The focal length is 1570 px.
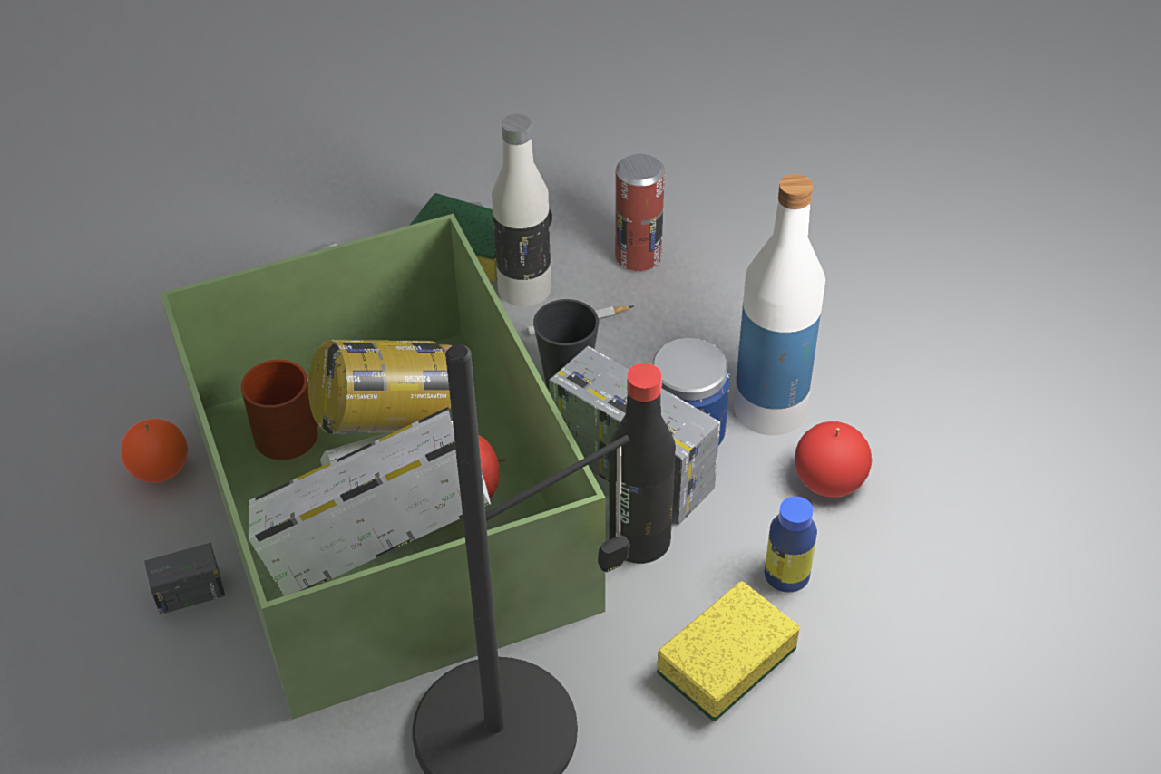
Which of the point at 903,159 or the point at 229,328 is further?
the point at 903,159

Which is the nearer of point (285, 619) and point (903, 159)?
point (285, 619)

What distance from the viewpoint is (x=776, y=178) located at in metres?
1.89

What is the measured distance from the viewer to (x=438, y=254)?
1615 mm

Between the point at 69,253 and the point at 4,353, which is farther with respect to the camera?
the point at 69,253

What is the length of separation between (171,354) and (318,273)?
23.4 centimetres

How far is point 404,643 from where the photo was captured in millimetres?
1374

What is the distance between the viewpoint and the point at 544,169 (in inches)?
75.02

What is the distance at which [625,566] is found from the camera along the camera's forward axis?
4.915 feet

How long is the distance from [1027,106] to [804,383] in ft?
2.10

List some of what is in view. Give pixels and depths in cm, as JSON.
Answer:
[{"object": "can", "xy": [639, 212], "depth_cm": 170.9}, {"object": "bottle", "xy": [780, 319], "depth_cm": 148.7}]

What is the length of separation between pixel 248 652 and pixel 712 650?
42.4 centimetres

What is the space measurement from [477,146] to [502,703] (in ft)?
2.72

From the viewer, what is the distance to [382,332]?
1.66 m

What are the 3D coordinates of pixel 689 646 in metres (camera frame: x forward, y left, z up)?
(1.394, -0.097, -0.231)

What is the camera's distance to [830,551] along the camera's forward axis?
59.36 inches

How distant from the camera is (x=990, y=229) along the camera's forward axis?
1.82 m

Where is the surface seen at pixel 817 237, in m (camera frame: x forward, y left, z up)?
(1.815, -0.275, 0.173)
